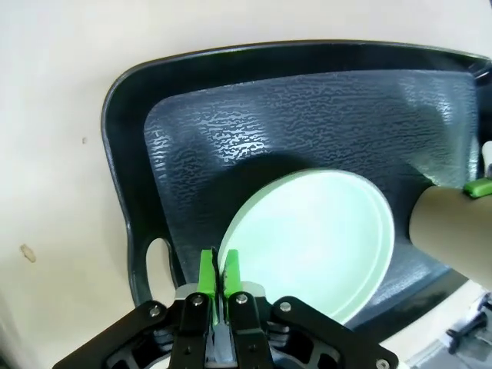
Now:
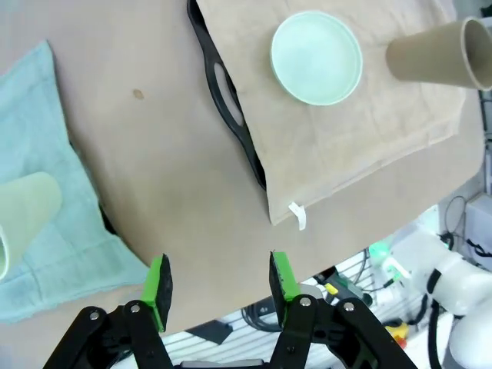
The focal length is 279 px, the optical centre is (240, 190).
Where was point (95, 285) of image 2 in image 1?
out of view
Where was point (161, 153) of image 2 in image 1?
[68, 333]
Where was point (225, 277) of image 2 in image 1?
out of view
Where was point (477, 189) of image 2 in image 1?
hidden
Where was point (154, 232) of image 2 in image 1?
out of view
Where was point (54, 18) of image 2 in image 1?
out of view
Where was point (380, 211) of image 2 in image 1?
out of view
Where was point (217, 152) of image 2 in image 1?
hidden
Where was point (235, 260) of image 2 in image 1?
out of view
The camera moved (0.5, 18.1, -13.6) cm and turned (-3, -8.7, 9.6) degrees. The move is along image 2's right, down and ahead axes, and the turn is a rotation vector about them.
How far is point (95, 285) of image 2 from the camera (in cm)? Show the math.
In image 1: out of view, so can't triangulate
Depth ≈ 35.4 cm
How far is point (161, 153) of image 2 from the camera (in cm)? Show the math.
In image 1: (68, 333)
Lens distortion: too large to triangulate
Depth ≈ 34.7 cm
